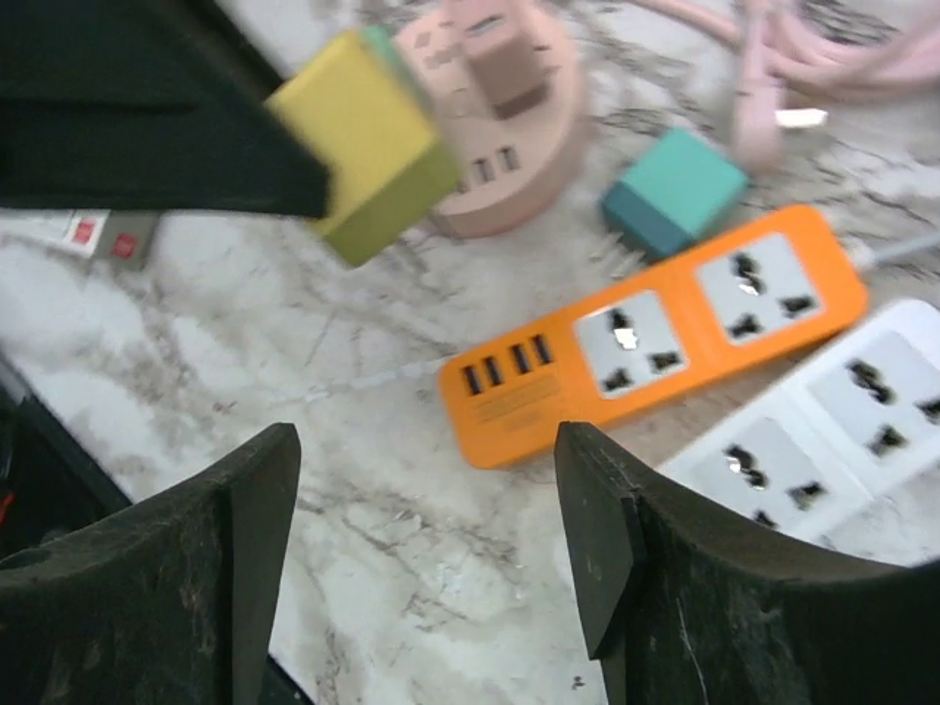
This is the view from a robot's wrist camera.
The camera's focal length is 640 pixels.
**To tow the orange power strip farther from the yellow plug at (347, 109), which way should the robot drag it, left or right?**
right

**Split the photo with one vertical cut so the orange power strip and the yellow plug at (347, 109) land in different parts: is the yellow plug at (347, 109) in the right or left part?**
left

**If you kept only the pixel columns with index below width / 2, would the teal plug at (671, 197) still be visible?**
no

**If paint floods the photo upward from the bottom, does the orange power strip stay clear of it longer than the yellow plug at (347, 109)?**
no

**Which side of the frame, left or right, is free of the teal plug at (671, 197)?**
left

